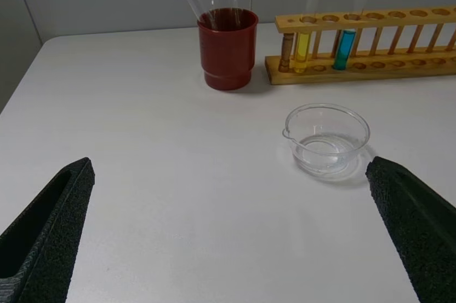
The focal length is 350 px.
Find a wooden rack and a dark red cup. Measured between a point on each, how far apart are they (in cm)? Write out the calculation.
Wooden rack: pixel (431, 59), depth ≈ 50.7 cm
Dark red cup: pixel (224, 45), depth ≈ 46.1 cm
Offset in the image plane ≈ 30.3 cm
Depth offset = 50.7 − 46.1 = 4.6 cm
Distance = √(offset in the image plane² + depth offset²) = √(30.3² + 4.6²) = 30.6 cm
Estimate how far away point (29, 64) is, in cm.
73.3
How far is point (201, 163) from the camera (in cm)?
40.5
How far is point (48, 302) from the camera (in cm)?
8.6
